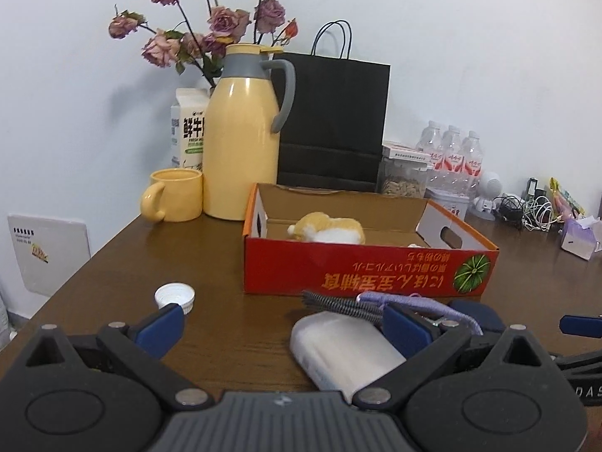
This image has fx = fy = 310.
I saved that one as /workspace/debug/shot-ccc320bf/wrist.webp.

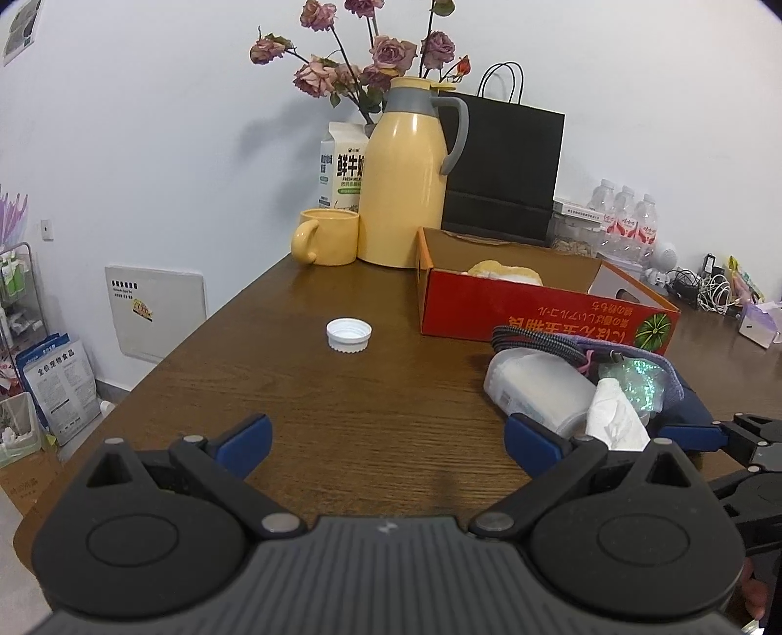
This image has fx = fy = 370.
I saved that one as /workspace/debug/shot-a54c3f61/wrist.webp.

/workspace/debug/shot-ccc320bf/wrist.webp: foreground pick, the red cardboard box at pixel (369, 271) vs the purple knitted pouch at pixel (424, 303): the purple knitted pouch
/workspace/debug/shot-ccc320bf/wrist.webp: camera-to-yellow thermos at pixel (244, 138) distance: 49.6 centimetres
